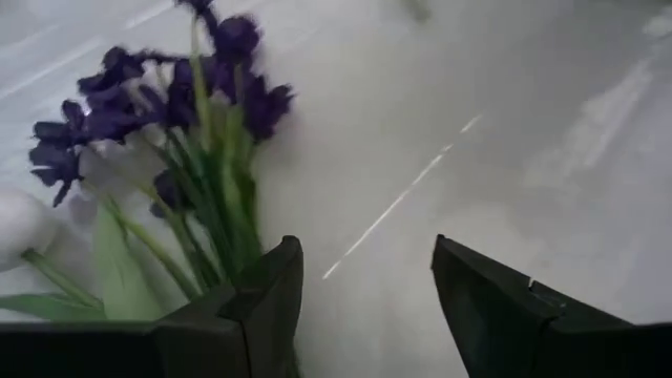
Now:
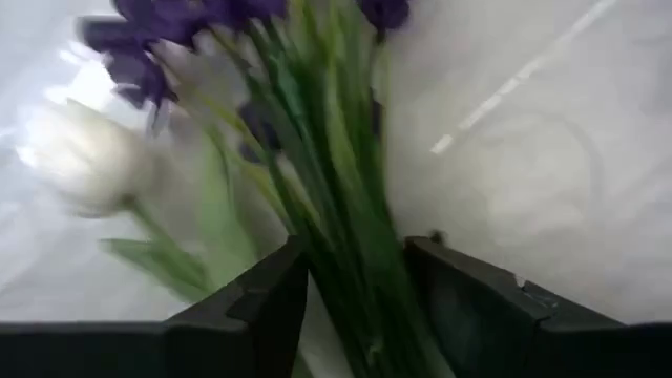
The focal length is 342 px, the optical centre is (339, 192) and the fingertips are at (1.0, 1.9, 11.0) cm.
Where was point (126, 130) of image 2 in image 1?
[36, 199]
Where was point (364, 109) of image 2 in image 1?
[246, 182]
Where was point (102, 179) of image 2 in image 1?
[13, 231]
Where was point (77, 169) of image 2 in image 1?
out of view
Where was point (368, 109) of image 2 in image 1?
[248, 182]
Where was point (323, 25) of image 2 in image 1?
[221, 132]
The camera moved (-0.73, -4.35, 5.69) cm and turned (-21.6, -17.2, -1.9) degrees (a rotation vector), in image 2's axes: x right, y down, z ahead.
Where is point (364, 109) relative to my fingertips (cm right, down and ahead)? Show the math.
Same point in image 1: (246, 182)
Lens distortion: small
Without the rotation = (246, 182) rotated by (21.6, 17.2, 1.9) degrees = (351, 45)
Parallax in y = 45 − 109 = -64 px
Pixels from centre = 45 − 192 = -147 px
Depth = (focal length × move down − pixels from centre × move ahead) / parallax = (342 × (-4.35) − (-147) × 5.69) / (-64) = (-1487.7 − (-836.43)) / (-64) = -651.27 / (-64) = 10.2 cm
Right of the camera = (x − centre x) × depth / focal length = (364 − 339) × 10.2 / 342 = 0.7 cm
Down from the camera = (y − centre y) × depth / focal length = (109 − 192) × 10.2 / 342 = -2.5 cm
Offset = (right, down, depth) − fingertips = (0.7, -2.5, 10.2) − (1.0, 1.9, 11.0) = (-0.3, -4.4, -0.8) cm
Is that point where the fingertips would close? no
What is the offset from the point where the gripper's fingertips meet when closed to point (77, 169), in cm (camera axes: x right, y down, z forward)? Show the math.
Same point in image 1: out of view, so can't triangulate
Estimated depth ≈ 10.2 cm
Right of the camera = (x − centre x) × depth / focal length = (77 − 339) × 10.2 / 342 = -7.8 cm
Down from the camera = (y − centre y) × depth / focal length = (169 − 192) × 10.2 / 342 = -0.7 cm
Offset = (right, down, depth) − fingertips = (-7.8, -0.7, 10.2) − (1.0, 1.9, 11.0) = (-8.8, -2.6, -0.8) cm
Is that point where the fingertips would close? no
